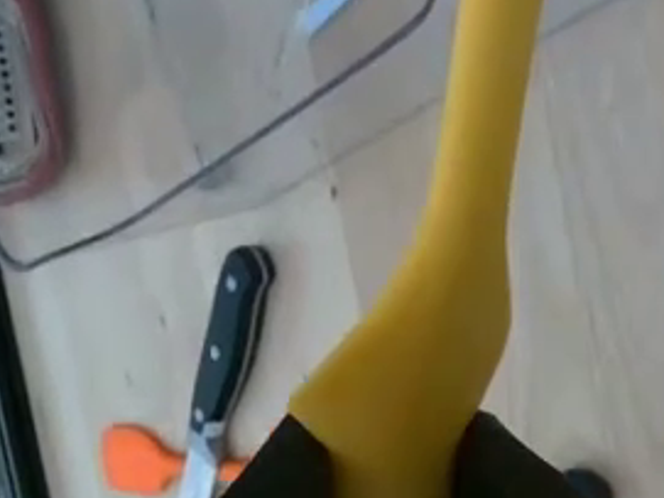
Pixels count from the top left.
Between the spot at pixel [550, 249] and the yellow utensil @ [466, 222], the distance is one hundred eighty-six millimetres.
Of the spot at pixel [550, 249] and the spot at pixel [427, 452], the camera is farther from the spot at pixel [550, 249].
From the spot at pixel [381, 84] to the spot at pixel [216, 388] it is one hundred sixty-seven millimetres.
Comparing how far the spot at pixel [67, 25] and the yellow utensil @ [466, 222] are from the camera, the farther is the spot at pixel [67, 25].
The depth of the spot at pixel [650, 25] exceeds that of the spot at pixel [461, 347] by one hundred forty-one millimetres.
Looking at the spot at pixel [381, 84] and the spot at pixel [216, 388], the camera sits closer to the spot at pixel [381, 84].
